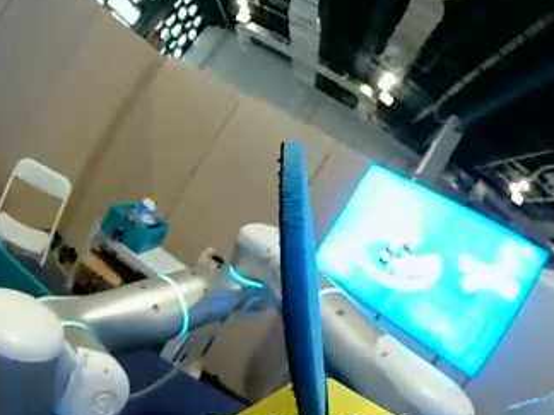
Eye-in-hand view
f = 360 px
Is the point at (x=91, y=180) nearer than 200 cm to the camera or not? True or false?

False

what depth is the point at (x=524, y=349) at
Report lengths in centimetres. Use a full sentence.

The point at (x=524, y=349) appears at a camera distance of 186.3 cm.

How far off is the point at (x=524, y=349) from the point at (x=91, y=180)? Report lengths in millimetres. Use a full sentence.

The actual distance between the point at (x=91, y=180) and the point at (x=524, y=349) is close to 3483 mm.

